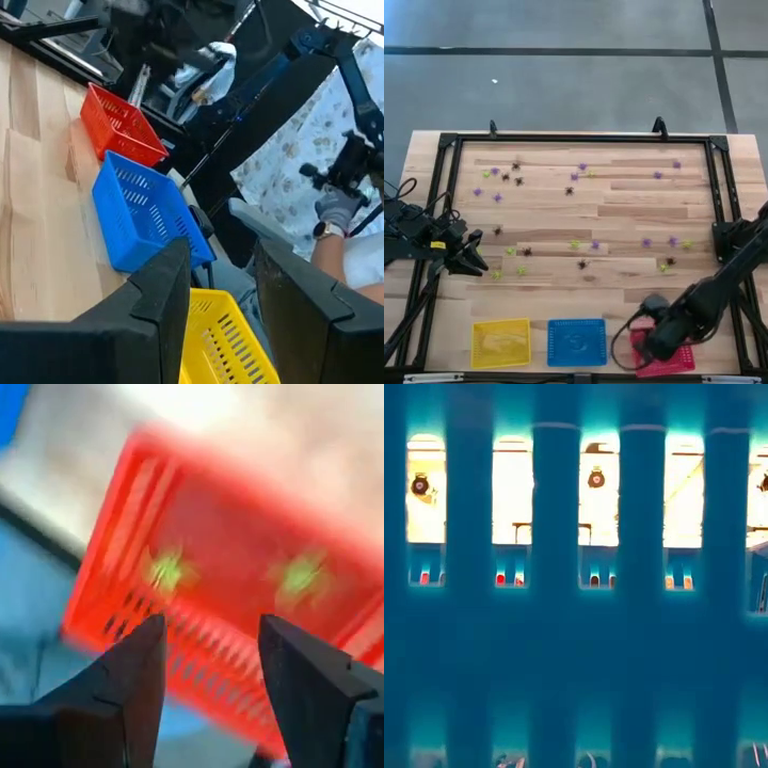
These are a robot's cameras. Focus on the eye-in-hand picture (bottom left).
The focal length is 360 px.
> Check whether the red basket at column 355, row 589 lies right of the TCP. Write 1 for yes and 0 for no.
1
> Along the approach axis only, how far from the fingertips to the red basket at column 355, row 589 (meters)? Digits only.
0.081
